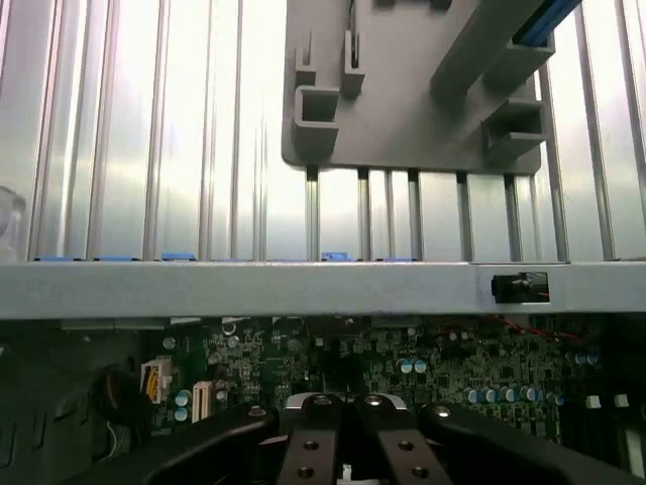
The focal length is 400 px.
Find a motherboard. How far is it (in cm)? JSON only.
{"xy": [515, 373], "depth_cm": 27.5}
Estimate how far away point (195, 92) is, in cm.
30.9
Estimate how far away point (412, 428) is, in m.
0.09
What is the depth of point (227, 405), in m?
0.25
